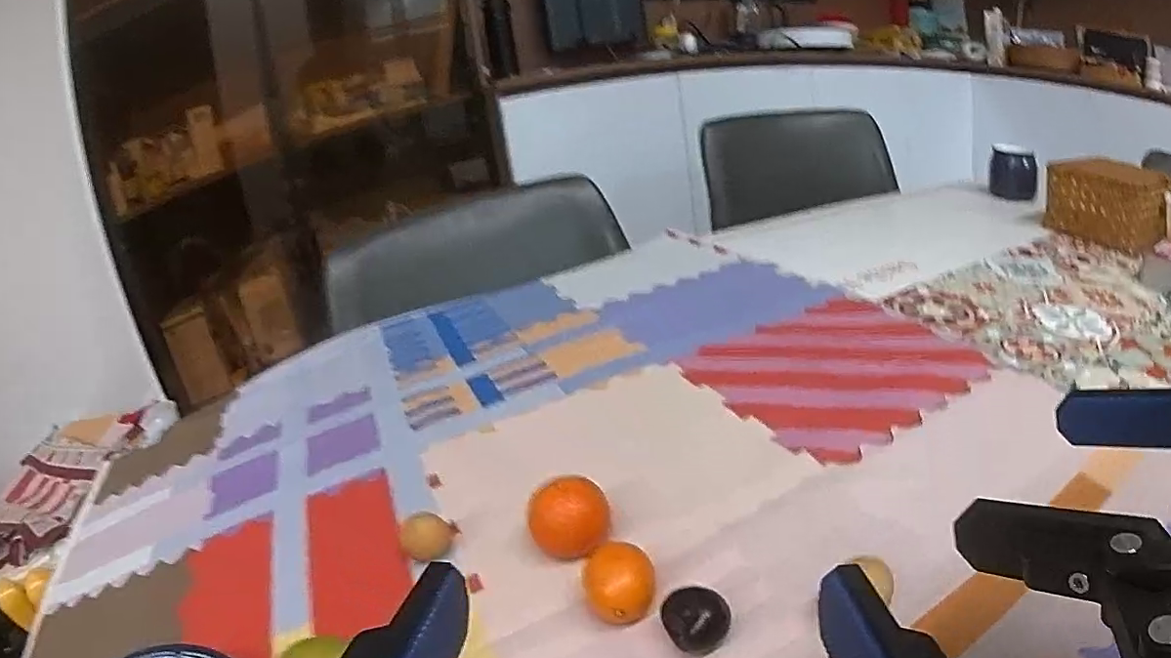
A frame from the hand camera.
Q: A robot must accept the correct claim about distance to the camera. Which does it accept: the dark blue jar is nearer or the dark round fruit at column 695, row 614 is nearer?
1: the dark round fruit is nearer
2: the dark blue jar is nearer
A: 1
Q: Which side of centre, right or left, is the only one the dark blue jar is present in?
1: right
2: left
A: 1
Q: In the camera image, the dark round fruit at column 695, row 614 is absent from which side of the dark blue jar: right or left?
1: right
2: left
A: 1
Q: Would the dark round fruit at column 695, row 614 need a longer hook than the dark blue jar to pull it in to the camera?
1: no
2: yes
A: 1
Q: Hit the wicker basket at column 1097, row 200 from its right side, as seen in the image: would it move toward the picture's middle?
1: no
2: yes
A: 2
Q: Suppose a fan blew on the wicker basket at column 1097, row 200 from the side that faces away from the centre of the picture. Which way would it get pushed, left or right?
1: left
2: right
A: 1
